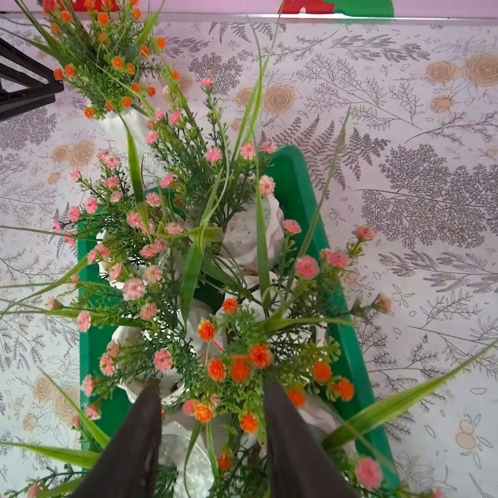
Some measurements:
Distance from the claw tips to the leaf-print table cover at (476, 170) is estimated at three hundred forty-two millimetres.
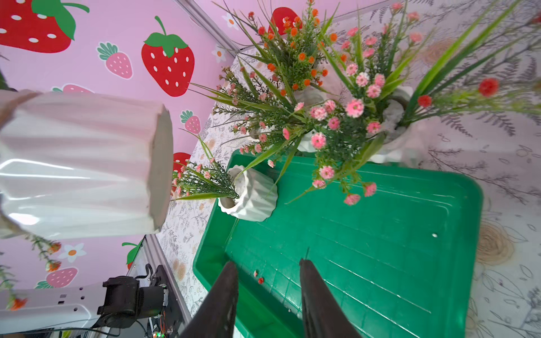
Distance from the claw tips to the leaf-print table cover at (485, 146) is estimated at two hundred seventy-seven millimetres.
